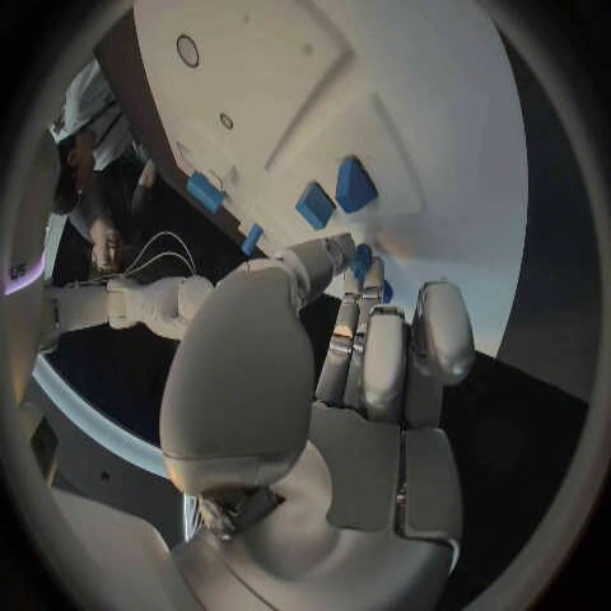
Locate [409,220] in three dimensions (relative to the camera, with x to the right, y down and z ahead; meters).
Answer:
(0.061, -0.040, 0.087)

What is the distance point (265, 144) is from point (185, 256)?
0.741 meters

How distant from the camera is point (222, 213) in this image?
53.4cm

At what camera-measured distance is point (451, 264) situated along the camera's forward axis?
0.089 meters

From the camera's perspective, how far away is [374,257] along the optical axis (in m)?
0.126

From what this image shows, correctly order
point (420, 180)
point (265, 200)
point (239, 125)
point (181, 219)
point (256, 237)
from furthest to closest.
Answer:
point (181, 219) → point (256, 237) → point (265, 200) → point (239, 125) → point (420, 180)

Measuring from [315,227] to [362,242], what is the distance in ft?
0.154

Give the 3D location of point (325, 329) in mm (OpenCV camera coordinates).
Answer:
(97, 101, 912)

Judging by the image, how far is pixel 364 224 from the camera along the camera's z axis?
114 millimetres

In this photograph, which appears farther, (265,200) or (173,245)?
(173,245)

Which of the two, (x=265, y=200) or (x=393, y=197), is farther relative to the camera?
(x=265, y=200)

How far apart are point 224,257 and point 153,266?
1.083 ft

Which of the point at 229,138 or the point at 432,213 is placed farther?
the point at 229,138

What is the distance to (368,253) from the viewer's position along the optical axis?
0.393ft

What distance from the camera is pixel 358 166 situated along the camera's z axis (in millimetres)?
71

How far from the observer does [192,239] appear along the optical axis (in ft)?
2.017

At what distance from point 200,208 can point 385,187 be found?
2.297ft

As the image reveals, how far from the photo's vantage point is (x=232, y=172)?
15.4 cm

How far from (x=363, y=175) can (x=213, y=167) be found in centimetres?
15.6

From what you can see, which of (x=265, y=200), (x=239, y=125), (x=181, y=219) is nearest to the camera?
(x=239, y=125)

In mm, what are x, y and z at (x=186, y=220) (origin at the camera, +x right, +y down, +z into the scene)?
(-497, -279, 576)

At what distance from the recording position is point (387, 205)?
0.264 feet

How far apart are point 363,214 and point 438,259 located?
5.7cm
